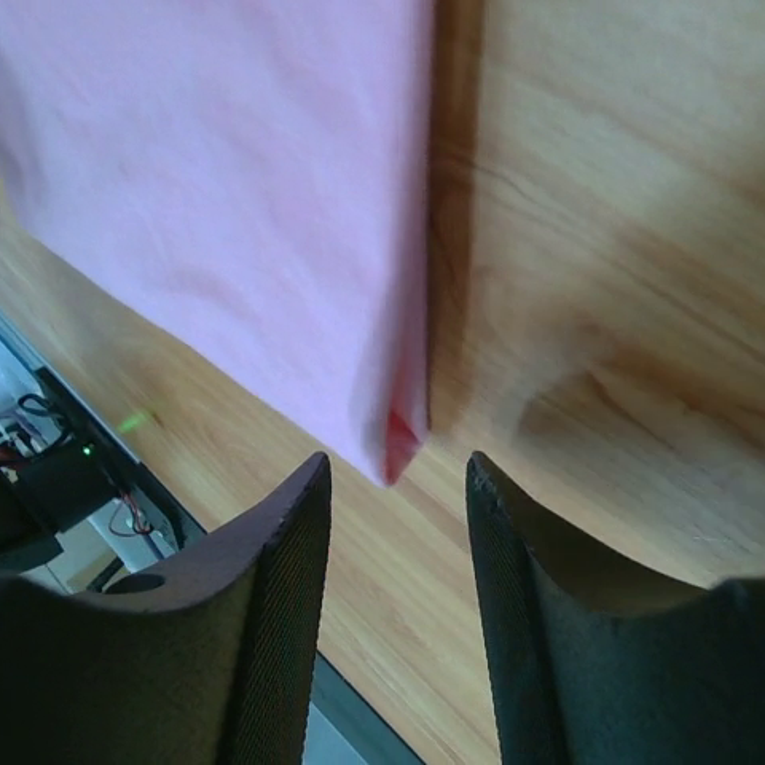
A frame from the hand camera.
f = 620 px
Find the left/right offset of the pink cloth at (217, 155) relative to the tips of the gripper. Measure in inches. Answer in JSON. Count right as positive. -> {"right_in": -1.7}
Please estimate how far the pink cloth lies ahead of the gripper tips along its pointing axis. Measure in inches. Answer in JSON. -> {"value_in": 2.1}
